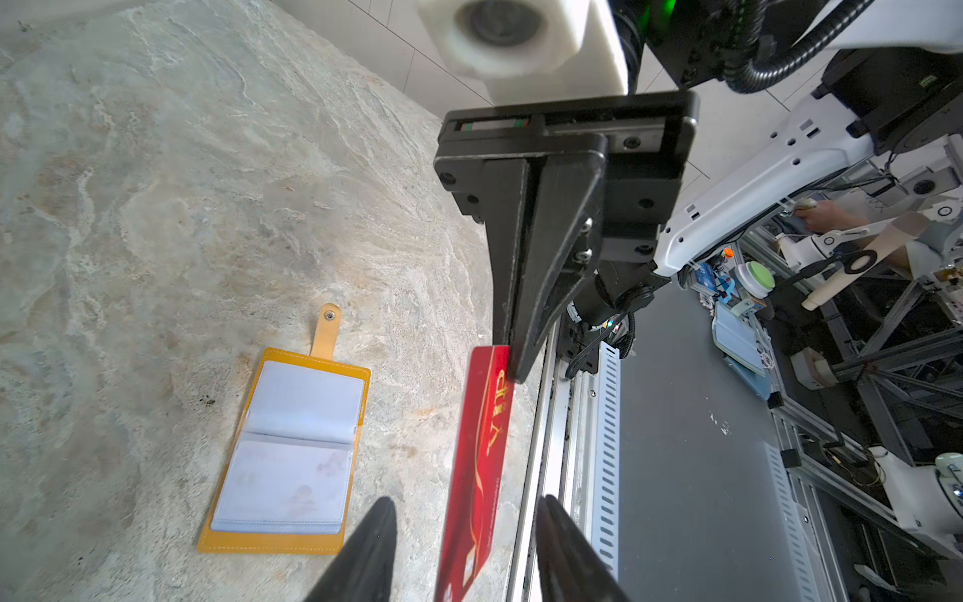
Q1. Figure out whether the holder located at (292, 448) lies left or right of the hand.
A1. left

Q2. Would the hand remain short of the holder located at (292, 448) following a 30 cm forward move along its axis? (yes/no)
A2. No.

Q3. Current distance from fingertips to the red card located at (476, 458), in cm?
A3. 1.6

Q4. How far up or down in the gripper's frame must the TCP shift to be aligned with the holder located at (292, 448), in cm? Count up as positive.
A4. -14.2

